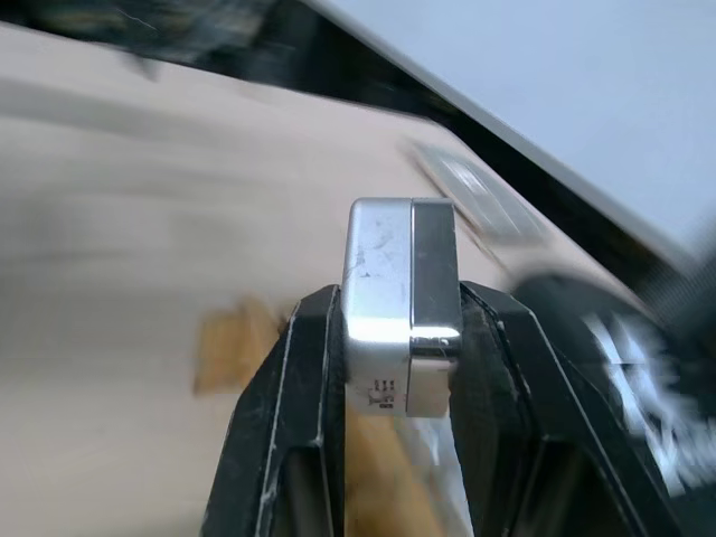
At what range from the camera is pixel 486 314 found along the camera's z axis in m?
0.08

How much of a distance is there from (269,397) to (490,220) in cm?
50.1

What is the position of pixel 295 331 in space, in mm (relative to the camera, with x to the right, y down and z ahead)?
(-10, 11, 76)

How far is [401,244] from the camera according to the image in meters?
0.09

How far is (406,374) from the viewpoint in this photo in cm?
8.5

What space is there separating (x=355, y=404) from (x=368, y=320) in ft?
0.08

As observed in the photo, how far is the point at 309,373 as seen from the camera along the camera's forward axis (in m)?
0.07

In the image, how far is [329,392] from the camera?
0.213 ft

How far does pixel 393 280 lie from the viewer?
8.7 centimetres

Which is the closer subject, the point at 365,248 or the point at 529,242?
the point at 365,248

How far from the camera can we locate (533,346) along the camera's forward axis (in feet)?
0.23

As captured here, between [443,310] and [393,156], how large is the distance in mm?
559

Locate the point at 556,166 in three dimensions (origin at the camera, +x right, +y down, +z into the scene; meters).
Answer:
(0.377, -0.185, 0.816)

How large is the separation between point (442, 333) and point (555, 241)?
52.1 cm

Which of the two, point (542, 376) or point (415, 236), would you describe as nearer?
point (542, 376)

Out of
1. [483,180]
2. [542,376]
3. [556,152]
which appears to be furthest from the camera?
[556,152]

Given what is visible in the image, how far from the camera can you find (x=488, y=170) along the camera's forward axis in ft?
2.20

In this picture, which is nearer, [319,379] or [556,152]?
[319,379]

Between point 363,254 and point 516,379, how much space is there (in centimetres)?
4.0

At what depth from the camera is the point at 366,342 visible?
8.1cm

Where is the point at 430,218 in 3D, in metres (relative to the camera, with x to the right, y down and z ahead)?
(0.016, -0.010, 0.094)

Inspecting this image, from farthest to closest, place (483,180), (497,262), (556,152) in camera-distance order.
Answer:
(556,152) → (483,180) → (497,262)
